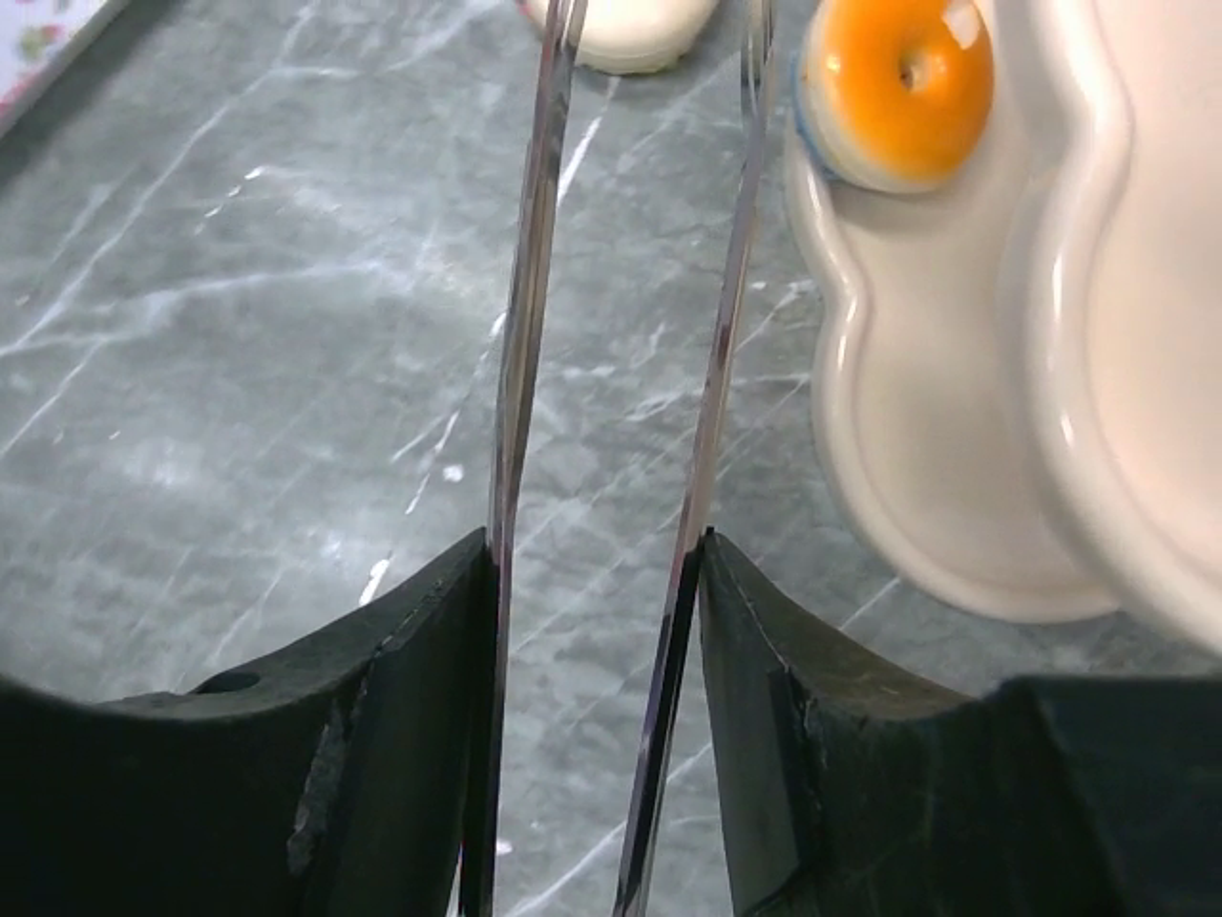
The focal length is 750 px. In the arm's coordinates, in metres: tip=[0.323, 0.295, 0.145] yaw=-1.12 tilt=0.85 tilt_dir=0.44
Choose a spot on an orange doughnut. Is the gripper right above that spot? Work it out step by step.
Orange doughnut: pixel (892, 86)
Going straight down, the gripper lands at: (610, 496)
Gap right in the picture: about 0.089 m
Gap up in the picture: about 0.130 m
Picture right, in the arm's axes = (cos(yaw), sin(yaw)) = (cos(-1.12), sin(-1.12)) = (0.436, -0.900)
Picture up, in the arm's axes = (-sin(yaw), cos(yaw)) = (0.900, 0.436)
Move = gap right * picture right + gap up * picture up = 0.089 * (0.436, -0.900) + 0.130 * (0.900, 0.436) = (0.156, -0.023) m
Goal = tip + move = (0.323, 0.295) + (0.156, -0.023) = (0.479, 0.272) m
Length of the move = sqrt(0.156^2 + (-0.023)^2) = 0.158 m
Lined up (within 0.02 m)? 0.158 >= 0.02, so no
